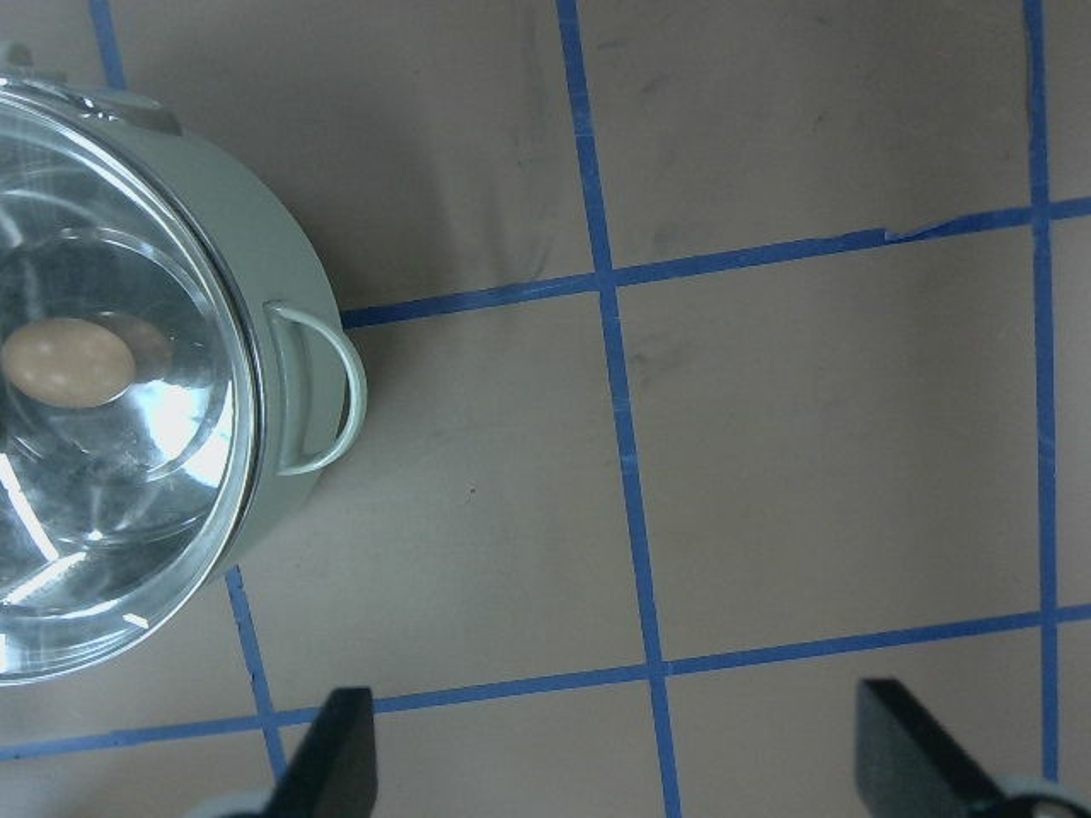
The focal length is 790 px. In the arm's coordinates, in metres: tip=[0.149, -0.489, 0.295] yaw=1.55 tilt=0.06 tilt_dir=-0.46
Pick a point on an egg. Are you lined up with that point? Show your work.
Egg: pixel (65, 362)
Spot straight below the gripper: (585, 434)
Error right in the image ≈ -0.246 m
Error up in the image ≈ 0.053 m
Image right, in the arm's axes = (cos(yaw), sin(yaw)) = (cos(1.55), sin(1.55)) = (0.021, 1.000)
Image up, in the arm's axes = (-sin(yaw), cos(yaw)) = (-1.000, 0.021)
Move = error right * image right + error up * image up = -0.246 * (0.021, 1.000) + 0.053 * (-1.000, 0.021) = (-0.058, -0.245) m
Target = tip + move = (0.149, -0.489) + (-0.058, -0.245) = (0.091, -0.734) m
Length of the move = sqrt((-0.058)^2 + (-0.245)^2) = 0.252 m
Lined up (within 0.02 m)? 0.252 >= 0.02, so no
